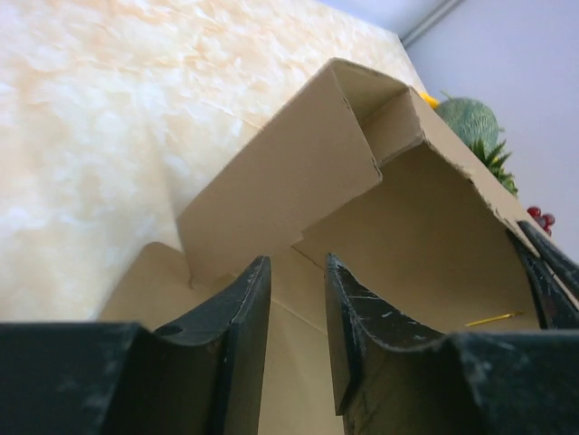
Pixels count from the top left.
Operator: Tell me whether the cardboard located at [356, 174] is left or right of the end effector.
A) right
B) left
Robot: A
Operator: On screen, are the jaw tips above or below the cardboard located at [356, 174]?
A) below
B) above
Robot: A
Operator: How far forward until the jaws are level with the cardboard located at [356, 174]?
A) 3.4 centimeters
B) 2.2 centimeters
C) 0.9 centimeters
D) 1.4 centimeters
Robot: A
